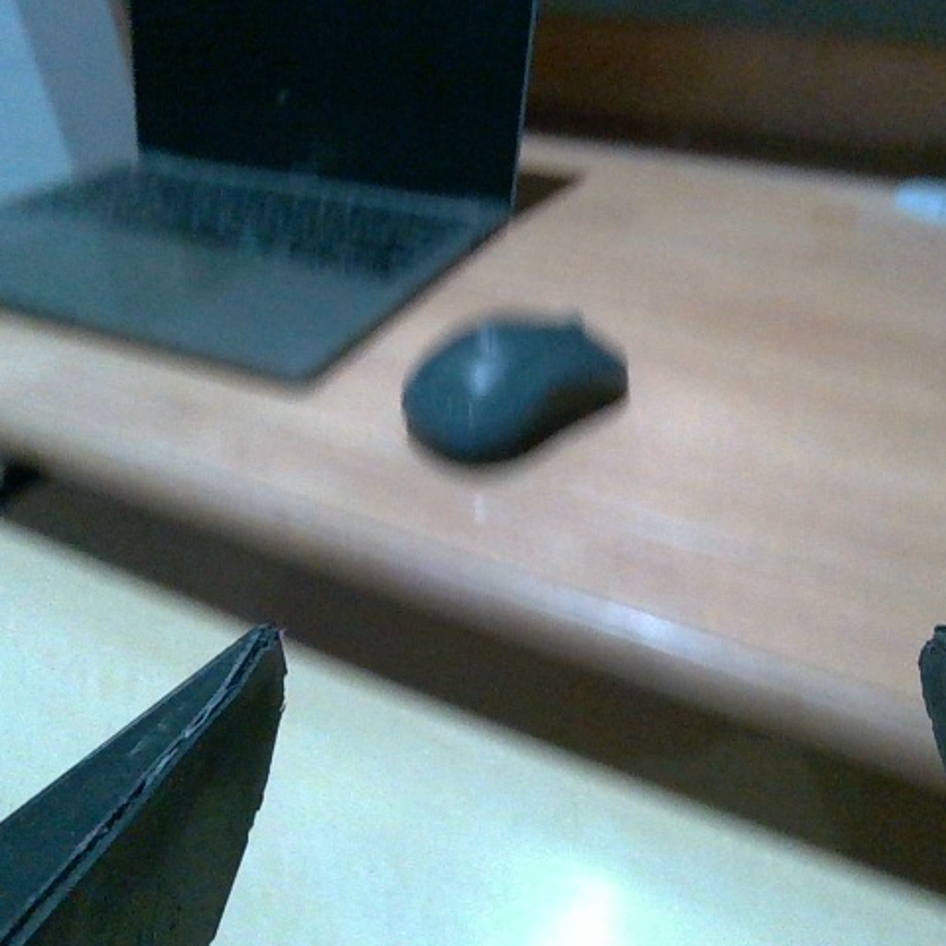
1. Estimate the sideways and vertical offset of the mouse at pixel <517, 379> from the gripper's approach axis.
0.6in to the left, then 1.7in down
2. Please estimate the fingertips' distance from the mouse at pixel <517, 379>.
~7.8in
